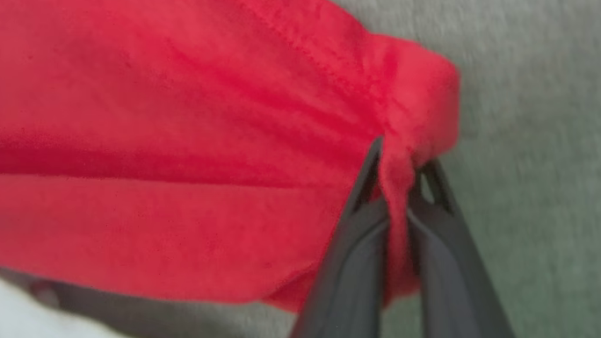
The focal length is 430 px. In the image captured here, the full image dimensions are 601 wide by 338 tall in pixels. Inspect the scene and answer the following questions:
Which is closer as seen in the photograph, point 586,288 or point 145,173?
point 586,288

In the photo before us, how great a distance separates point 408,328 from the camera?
0.389 feet

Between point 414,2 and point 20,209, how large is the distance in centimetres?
13.0

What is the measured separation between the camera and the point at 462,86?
111 mm

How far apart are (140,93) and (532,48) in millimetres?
114

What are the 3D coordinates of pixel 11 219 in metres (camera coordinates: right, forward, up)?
(-0.084, 0.146, -0.014)

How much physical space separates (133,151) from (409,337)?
0.311ft

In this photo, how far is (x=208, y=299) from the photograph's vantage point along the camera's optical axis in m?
0.132

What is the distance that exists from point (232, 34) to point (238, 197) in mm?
47

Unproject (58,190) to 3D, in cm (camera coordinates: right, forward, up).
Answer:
(-6.9, 14.2, -0.6)

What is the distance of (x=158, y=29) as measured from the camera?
0.135 m

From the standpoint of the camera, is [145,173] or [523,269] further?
[145,173]

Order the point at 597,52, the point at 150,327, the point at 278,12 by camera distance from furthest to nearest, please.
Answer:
1. the point at 150,327
2. the point at 278,12
3. the point at 597,52

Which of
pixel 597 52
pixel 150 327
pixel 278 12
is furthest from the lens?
pixel 150 327

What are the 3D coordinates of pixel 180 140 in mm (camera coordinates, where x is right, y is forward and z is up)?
(-34, 133, 9)

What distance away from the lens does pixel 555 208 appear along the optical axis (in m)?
0.104

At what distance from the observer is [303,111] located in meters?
0.120

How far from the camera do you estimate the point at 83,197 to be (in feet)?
0.459

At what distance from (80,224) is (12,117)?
0.042 metres

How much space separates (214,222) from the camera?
0.129m

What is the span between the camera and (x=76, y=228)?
0.462 feet

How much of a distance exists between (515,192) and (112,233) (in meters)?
0.114
